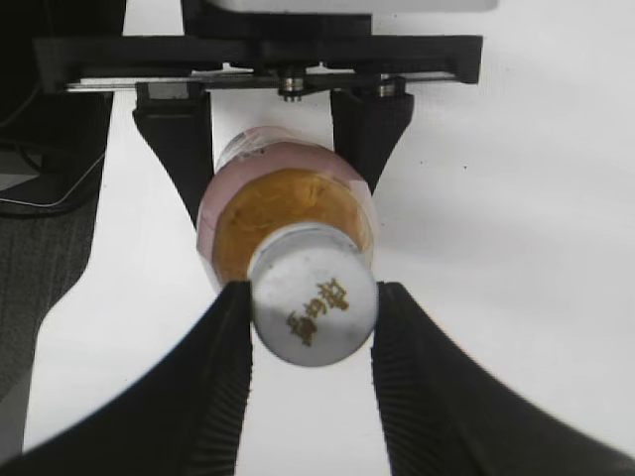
The left/right displacement of the bottle shoulder at x=289, y=212 relative to the tool tip is 0.007 m left.
For the jaws to reach the cap at x=313, y=310, they need to travel 0.001 m left, 0.012 m up and 0.013 m back.
Along the tool axis, the bottle shoulder at x=289, y=212 sits beyond the tool tip by 0.024 m.
